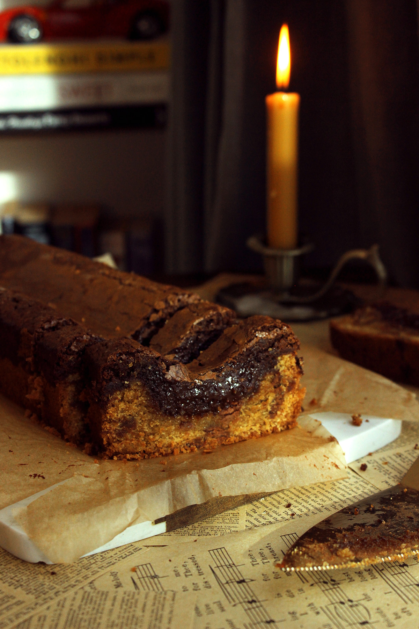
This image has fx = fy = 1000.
1. what depth is the candle flame at (x=283, y=59) at
0.587 meters
2. the metal candlestick holder at (x=293, y=289) further from lens than the point at (x=3, y=342)
True or false?
True
3. What's the distance from my viewpoint to the point at (x=312, y=436)?
0.457 meters
4. Tell me the distance between the metal candlestick holder at (x=293, y=289) and the candle flame at (x=283, y=59).
0.139 meters
5. What's the straight distance from the point at (x=312, y=436) over to the point at (x=263, y=511)?
0.049 meters
6. How far off is the point at (x=234, y=464) from whoever took this picture?
0.428 meters
7. What's the camera's distance to the point at (x=263, y=511)?
0.425 meters
